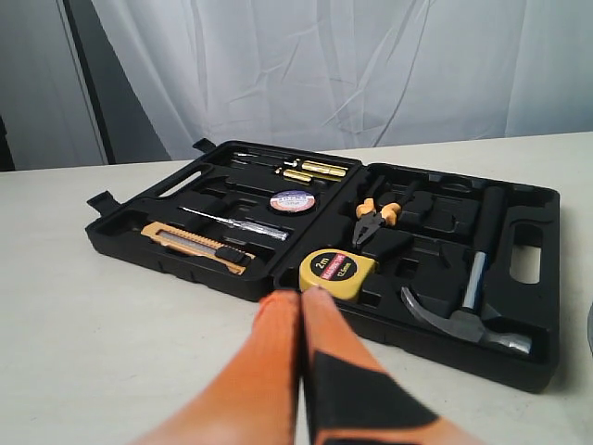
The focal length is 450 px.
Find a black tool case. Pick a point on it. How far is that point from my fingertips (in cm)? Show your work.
Where the fingertips would meet: pixel (301, 323), depth ≈ 12.0 cm
Black tool case: pixel (422, 254), depth ≈ 42.7 cm
Forward = object depth - fingertip depth = 42.7 - 12.0 = 30.7 cm
Right of the fingertips ≈ 11.8 cm
Down from the fingertips ≈ 1.7 cm
Straight-line distance = √(forward² + right² + down²) = √(30.7² + 11.8² + 1.7²) = 32.9 cm
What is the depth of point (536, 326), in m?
0.330
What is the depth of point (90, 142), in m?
1.031
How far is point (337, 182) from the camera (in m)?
0.568
